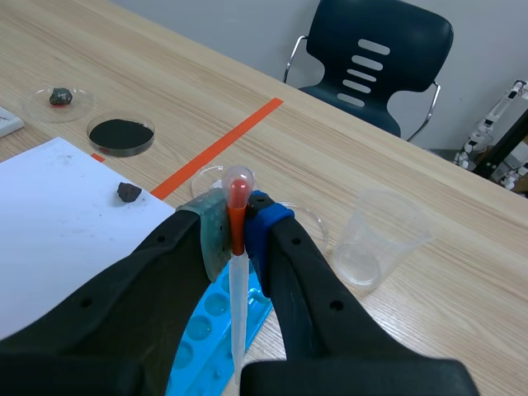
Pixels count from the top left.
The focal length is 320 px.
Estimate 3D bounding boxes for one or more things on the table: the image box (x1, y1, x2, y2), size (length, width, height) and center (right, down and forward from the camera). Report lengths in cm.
- clear petri dish: [331, 243, 382, 290], [5.8, 1.7, 5.8], [9.9, 7.6, 35.2] cm
- clear plastic cup: [332, 190, 432, 290], [7.6, 7.2, 9.3], [12.2, 5.0, 35.8] cm

